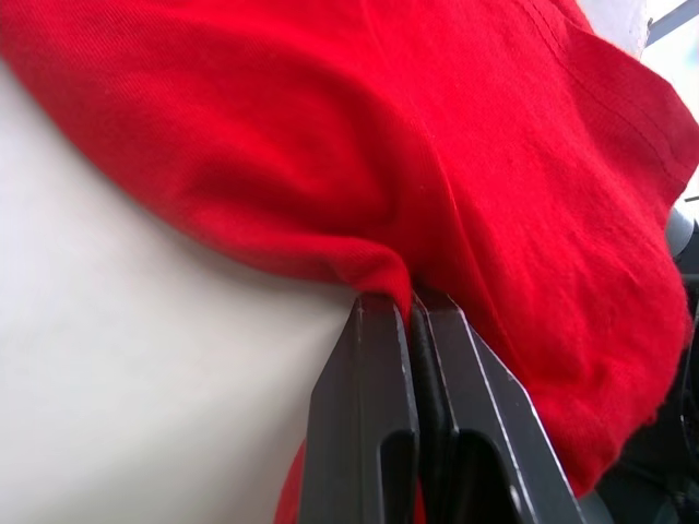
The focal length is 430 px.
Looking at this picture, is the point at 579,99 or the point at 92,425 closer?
the point at 92,425

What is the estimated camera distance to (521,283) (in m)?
0.092

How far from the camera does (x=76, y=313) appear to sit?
7.2 centimetres

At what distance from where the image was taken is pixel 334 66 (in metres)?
0.082

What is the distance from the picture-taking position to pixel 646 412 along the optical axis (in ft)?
0.333

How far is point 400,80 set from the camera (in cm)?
9.9

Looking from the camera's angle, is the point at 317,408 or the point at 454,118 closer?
the point at 317,408

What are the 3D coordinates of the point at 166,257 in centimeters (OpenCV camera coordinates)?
(-3.4, -0.1, 7.9)

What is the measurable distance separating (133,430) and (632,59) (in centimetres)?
18.8

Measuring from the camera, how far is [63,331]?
7.1 centimetres

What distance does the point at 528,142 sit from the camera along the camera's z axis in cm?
11.7

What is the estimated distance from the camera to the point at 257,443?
0.255 ft

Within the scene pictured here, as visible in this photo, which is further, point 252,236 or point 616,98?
point 616,98

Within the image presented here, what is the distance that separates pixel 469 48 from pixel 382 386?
0.100m

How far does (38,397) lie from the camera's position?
0.233 ft

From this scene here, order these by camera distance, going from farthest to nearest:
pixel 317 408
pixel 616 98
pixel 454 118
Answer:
pixel 616 98 > pixel 454 118 > pixel 317 408

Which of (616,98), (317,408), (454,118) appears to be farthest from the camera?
(616,98)

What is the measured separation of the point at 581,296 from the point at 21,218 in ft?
0.386

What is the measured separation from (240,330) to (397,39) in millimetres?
77

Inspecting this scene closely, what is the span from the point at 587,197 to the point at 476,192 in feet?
0.145

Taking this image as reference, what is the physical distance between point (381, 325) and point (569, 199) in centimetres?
7.5

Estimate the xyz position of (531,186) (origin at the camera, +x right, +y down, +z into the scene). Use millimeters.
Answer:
(47, -19, 111)

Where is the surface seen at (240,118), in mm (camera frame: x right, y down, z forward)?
(-20, -26, 78)
